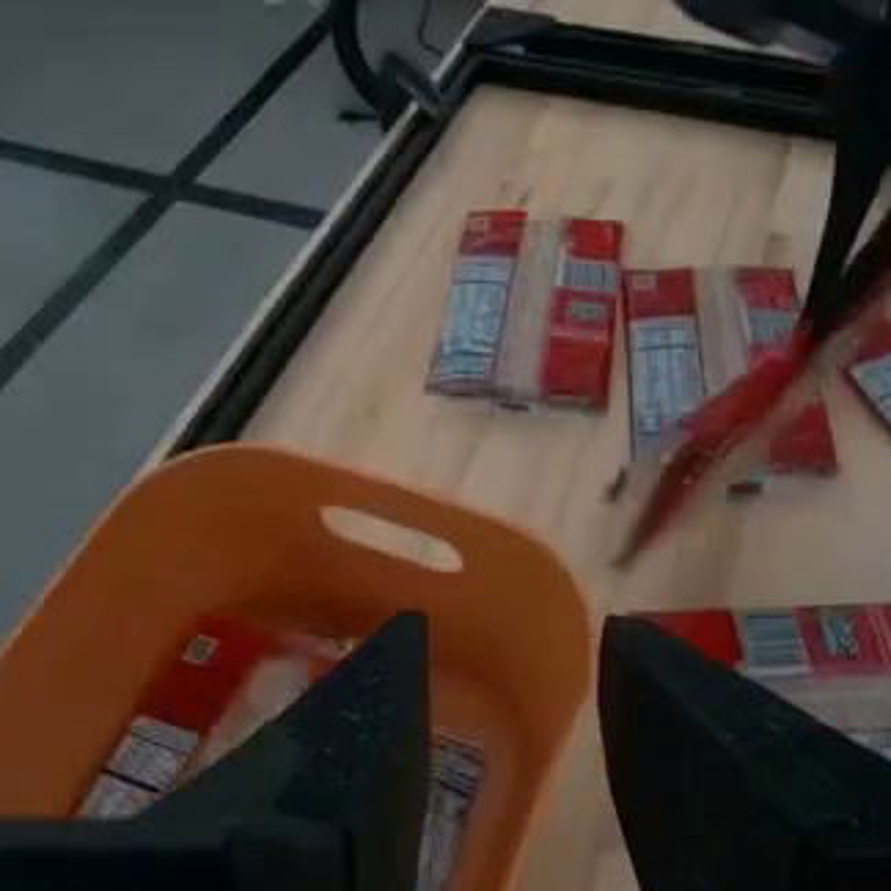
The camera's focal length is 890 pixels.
> How far do I shift left or right to line up with the orange basket near x=229, y=537?
4.0 in left
> If I'm looking through this camera, how far away is the orange basket near x=229, y=537?
14.6 in
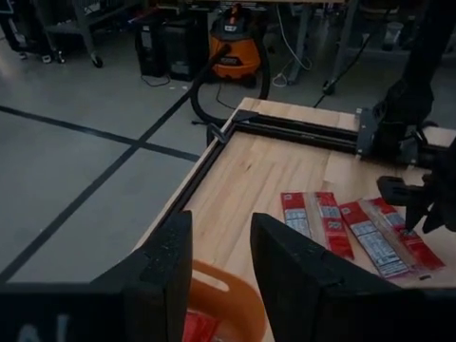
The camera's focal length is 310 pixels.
> How far do I shift left or right to line up with the orange basket near x=232, y=305?
1.4 in right
> If I'm looking through this camera, how far away is the orange basket near x=232, y=305?
16.1 in
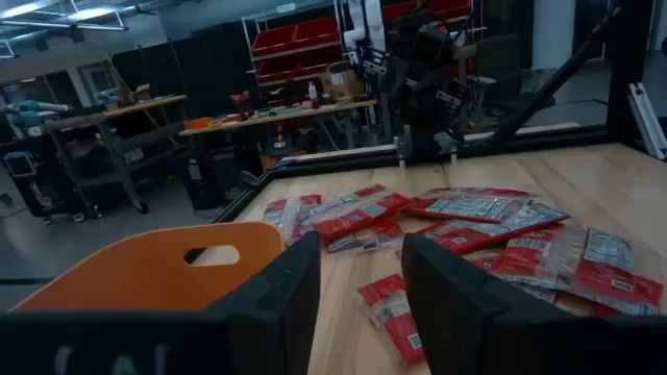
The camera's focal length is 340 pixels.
> How far do I shift left or right to line up with the red popcorn bag near x=373, y=203?
1.8 in right
> If I'm looking through this camera, how far away is the red popcorn bag near x=373, y=203?
20.6 in
